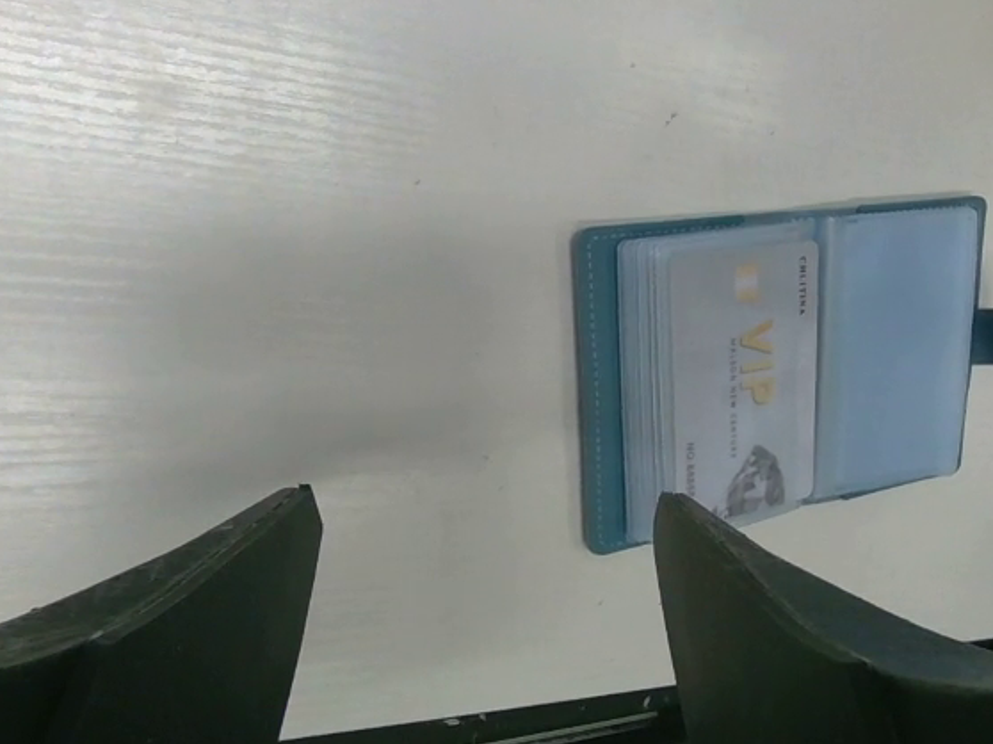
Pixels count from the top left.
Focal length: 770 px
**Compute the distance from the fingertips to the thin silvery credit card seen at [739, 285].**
0.125 meters

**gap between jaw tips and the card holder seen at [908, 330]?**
0.185 meters

